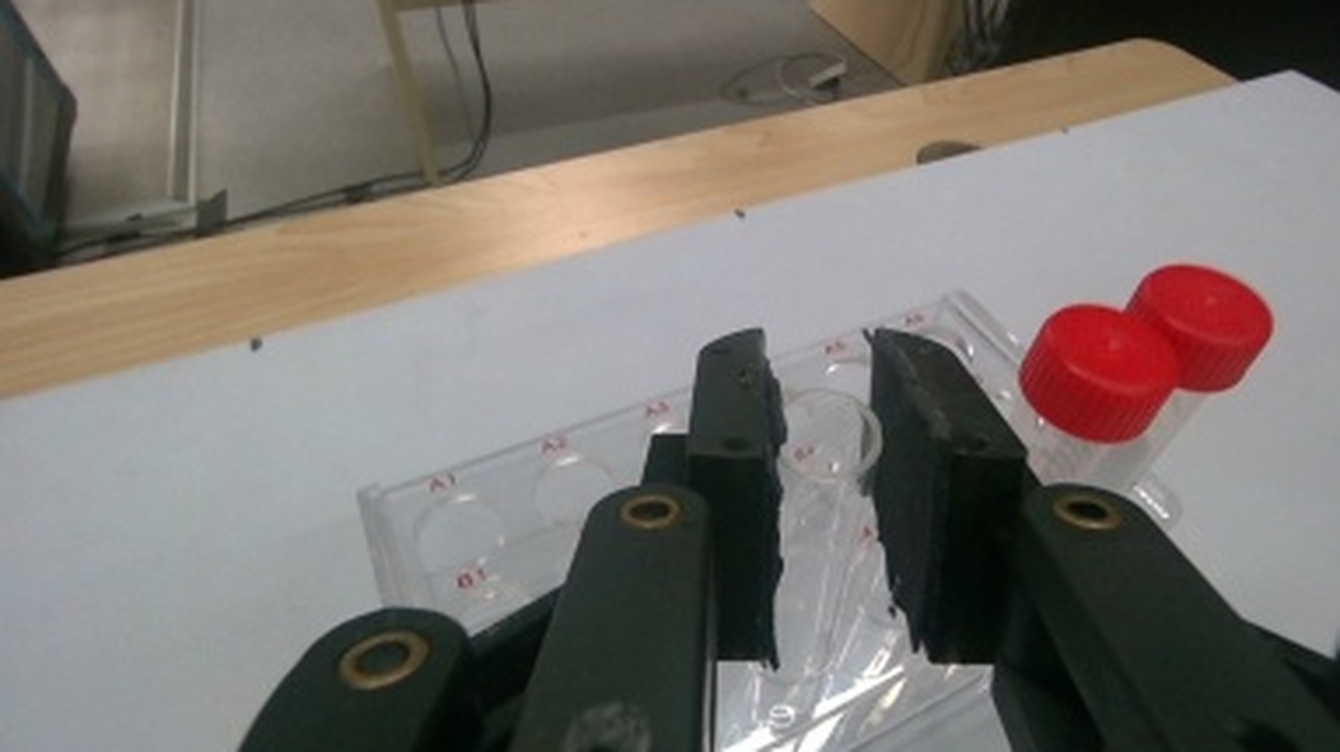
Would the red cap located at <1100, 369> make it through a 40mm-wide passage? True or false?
True
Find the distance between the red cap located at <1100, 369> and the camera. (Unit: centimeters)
11.1cm
